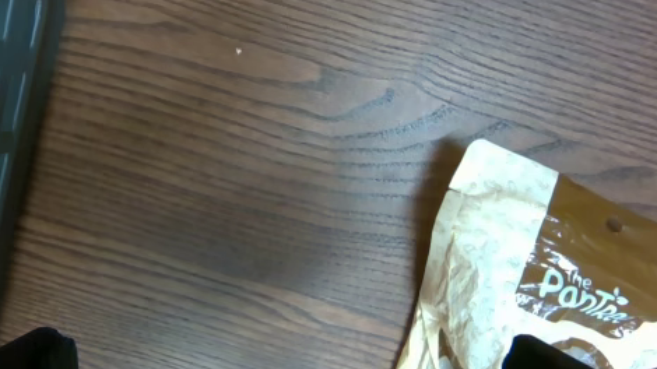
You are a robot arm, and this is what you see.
Q1. What's the camera depth reading for the spot at pixel <568, 256>?
1. 34.8 centimetres
2. 21.1 centimetres
A1. 2

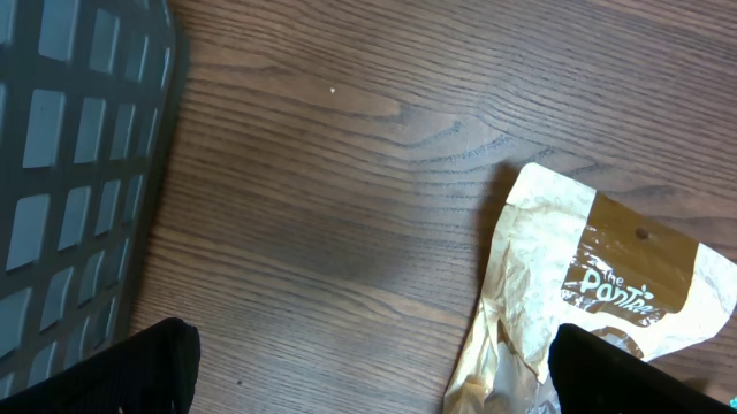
Q2. What's the camera depth reading for the spot at pixel <645, 189>?
1. 17.0 centimetres
2. 11.9 centimetres
3. 24.3 centimetres
4. 34.7 centimetres
A2. 3

